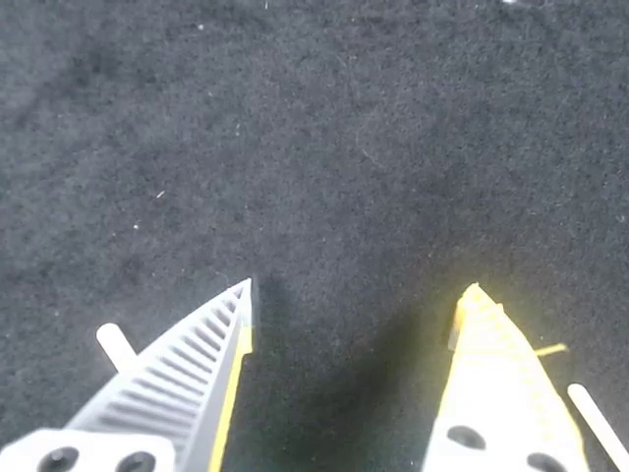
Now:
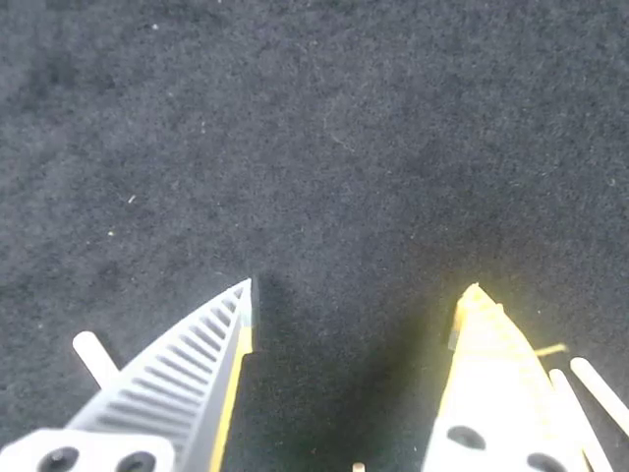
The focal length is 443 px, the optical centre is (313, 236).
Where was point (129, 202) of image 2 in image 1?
[157, 197]
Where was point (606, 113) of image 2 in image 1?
[622, 152]
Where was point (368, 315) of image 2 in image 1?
[379, 328]
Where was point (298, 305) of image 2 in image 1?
[313, 313]
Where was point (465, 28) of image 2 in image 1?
[498, 57]
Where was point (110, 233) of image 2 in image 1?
[136, 226]
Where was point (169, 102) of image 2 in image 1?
[207, 102]
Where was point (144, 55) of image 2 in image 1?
[188, 54]
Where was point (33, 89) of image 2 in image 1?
[74, 77]
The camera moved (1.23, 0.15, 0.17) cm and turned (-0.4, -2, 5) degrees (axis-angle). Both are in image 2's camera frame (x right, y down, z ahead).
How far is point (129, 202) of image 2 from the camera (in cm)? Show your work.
In image 1: (157, 197)
Lens distortion: small
Without the rotation = (157, 197) rotated by (0.4, 2, -5) degrees = (171, 207)
Shift in x = 171 - 129 = 42 px
Pixels from centre = 171 - 313 = -142 px
Depth = (focal length · move right - pixels from centre · move ahead) / shift = (443 · 1.23 - (-142) · 0.17) / 42 = (544.89 - (-24.14)) / 42 = 569.03 / 42 = 13.5 cm
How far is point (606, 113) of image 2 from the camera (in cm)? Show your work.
In image 1: (622, 152)
Lens distortion: small
Without the rotation = (622, 152) rotated by (0.4, 2, -5) degrees = (637, 119)
Shift in x = 637 - 606 = 31 px
Pixels from centre = 637 - 313 = 324 px
Depth = (focal length · move right - pixels from centre · move ahead) / shift = (443 · 1.23 - 324 · 0.17) / 31 = (544.89 - 55.08) / 31 = 489.81 / 31 = 15.8 cm
